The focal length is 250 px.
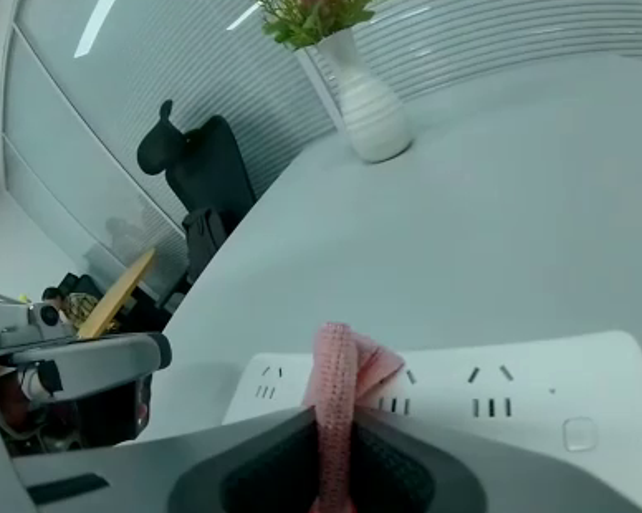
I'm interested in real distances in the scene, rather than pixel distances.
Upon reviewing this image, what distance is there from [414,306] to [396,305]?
0.57 inches

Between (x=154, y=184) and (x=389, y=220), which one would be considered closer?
(x=389, y=220)

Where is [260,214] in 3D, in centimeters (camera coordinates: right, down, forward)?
(-13.2, -9.3, 54.3)

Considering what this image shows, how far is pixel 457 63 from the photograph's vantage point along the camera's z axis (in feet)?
1.883

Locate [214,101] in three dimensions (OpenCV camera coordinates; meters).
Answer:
(-0.418, -0.608, 0.874)

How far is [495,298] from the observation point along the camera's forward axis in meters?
0.138

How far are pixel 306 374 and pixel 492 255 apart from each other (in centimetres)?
15.6

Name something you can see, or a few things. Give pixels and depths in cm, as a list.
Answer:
- power strip (545, 373): 7.4 cm
- cloth (336, 373): 8.3 cm

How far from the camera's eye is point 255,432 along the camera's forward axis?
73mm

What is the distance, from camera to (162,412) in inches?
9.15

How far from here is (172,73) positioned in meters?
0.815

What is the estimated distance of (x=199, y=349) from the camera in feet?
0.922

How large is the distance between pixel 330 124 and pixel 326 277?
76.2cm

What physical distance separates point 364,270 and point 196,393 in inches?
8.52

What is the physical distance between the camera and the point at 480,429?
7.3cm

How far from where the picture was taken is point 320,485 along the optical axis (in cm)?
8.2

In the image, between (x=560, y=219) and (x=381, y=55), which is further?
(x=381, y=55)

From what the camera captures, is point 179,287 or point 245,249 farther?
point 179,287
